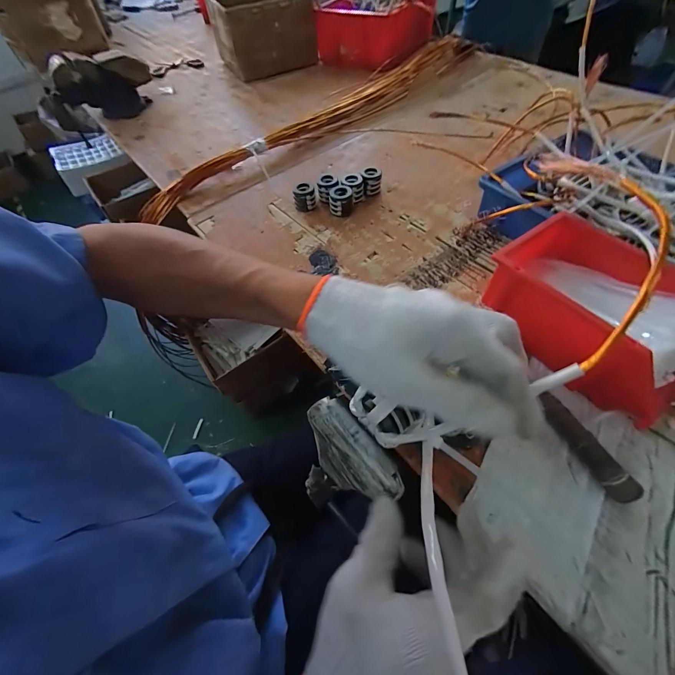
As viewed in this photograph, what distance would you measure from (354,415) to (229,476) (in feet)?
1.019

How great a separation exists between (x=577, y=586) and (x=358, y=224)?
0.609 metres

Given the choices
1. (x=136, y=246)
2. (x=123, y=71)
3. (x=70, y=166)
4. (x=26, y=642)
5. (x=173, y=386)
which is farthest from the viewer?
(x=70, y=166)

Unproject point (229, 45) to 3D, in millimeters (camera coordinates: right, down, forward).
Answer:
(-396, -1069, 1107)

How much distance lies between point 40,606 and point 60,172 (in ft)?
6.469

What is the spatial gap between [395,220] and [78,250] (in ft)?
1.752

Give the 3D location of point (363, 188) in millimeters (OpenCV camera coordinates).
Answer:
(57, -324, 658)

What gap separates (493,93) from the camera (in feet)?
3.208

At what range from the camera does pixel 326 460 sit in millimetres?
279

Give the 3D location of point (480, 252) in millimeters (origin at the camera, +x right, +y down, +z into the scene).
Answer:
(270, -160, 571)

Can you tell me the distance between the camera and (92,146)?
160.3 cm

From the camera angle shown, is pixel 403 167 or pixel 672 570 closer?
pixel 672 570

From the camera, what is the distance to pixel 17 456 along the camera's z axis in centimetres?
20.4

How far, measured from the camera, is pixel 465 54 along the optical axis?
109.2cm

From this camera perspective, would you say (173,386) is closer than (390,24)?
No

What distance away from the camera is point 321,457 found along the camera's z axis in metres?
0.282

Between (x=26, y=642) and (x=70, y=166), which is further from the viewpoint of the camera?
(x=70, y=166)

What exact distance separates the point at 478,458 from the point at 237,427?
109.7 centimetres

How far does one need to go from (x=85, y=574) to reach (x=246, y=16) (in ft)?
4.940

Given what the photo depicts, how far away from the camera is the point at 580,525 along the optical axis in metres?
0.326

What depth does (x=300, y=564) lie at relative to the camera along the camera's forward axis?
0.407 metres

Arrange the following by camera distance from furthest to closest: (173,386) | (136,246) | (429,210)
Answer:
(173,386) → (429,210) → (136,246)

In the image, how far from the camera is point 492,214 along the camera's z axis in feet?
1.601
